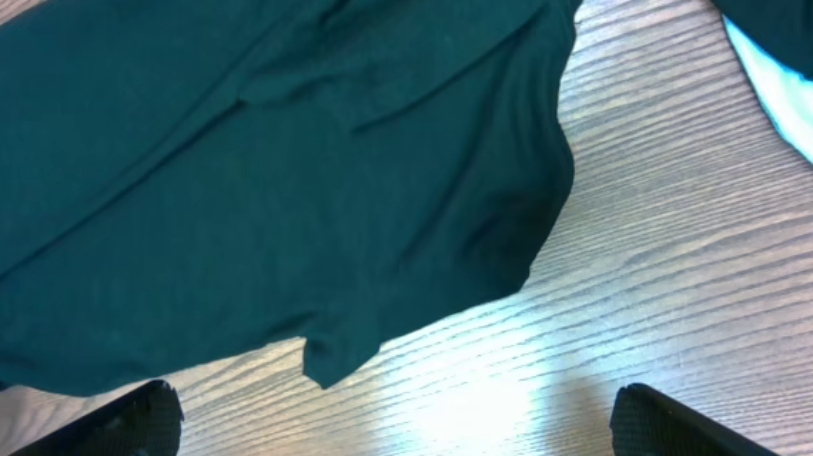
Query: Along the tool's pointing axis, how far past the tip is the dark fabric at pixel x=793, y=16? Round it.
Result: 20 cm forward.
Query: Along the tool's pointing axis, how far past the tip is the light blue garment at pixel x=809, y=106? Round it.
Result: 19 cm forward.
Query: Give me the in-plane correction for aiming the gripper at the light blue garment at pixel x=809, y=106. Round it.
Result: Slide 23 cm right and 3 cm up.
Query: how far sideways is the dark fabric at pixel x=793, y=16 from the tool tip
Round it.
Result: That's 21 cm right.
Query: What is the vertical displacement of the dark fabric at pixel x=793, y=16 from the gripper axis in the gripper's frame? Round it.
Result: You need 8 cm up.
